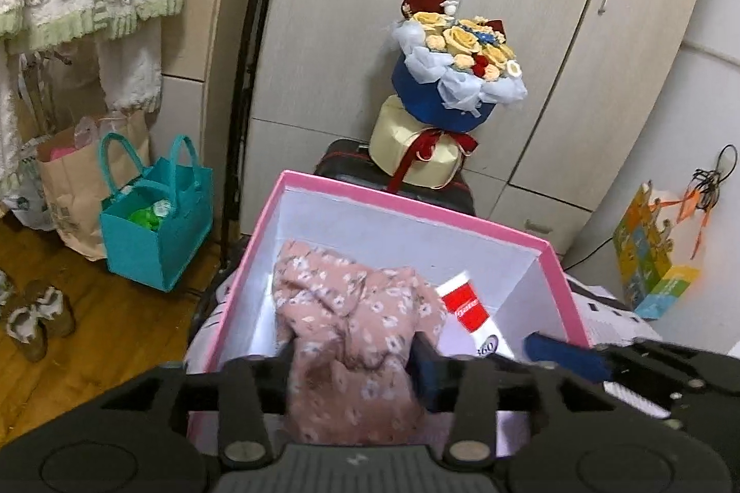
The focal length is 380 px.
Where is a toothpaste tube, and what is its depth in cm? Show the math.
Pixel: (457, 294)
Endpoints: (450, 279), (486, 341)
Size in the image = √((486 − 450)² + (341 − 279)²) = 72 px
True size ≈ 4.5 cm
Distance = focal length × true size / size in the image = 380 × 4.5 / 72 = 23.8 cm
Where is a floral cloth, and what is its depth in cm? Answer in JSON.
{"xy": [354, 317], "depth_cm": 13.3}
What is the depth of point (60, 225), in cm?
79.2
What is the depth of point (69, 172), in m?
0.70
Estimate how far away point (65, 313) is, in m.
0.85
